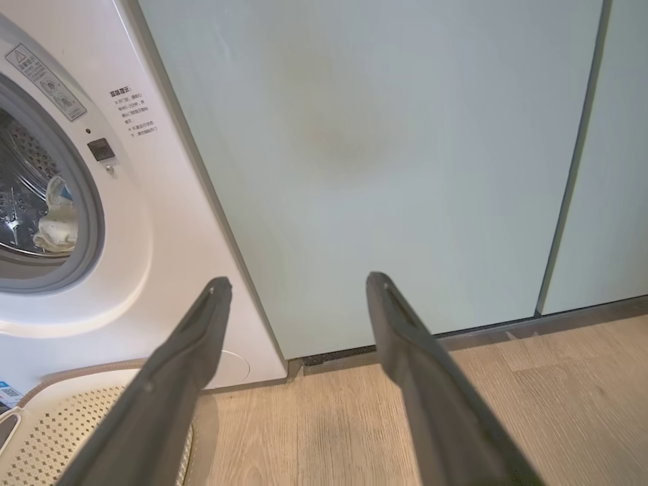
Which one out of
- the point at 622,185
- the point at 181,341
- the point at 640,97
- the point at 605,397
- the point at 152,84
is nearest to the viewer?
the point at 181,341

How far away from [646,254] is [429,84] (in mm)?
436

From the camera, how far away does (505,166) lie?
0.391m

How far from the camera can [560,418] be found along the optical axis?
1.621ft

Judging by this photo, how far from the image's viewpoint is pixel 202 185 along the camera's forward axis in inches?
14.47

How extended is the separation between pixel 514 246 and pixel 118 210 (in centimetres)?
51.9

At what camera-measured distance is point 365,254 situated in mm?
443

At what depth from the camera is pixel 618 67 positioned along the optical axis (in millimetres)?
338

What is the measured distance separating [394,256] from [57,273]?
1.568ft

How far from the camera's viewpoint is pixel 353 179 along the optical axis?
0.380 m

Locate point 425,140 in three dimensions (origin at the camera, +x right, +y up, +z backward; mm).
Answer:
(109, 111, -363)

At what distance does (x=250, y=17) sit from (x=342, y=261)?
291mm

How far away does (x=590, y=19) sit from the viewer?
1.017 feet

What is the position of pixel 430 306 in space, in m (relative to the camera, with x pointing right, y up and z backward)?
(0.161, -0.097, -0.513)

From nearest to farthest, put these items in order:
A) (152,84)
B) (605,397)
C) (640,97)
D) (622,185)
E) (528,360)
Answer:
(152,84)
(640,97)
(622,185)
(605,397)
(528,360)

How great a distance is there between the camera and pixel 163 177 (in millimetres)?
356

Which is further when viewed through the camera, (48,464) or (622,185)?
(48,464)

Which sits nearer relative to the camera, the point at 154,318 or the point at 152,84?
the point at 152,84

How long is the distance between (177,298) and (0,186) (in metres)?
0.507

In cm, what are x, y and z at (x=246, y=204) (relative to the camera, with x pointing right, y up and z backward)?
(-9.2, 4.5, -38.5)

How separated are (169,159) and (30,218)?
0.483 meters

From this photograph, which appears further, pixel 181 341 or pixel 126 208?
pixel 126 208

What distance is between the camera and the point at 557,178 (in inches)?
16.01
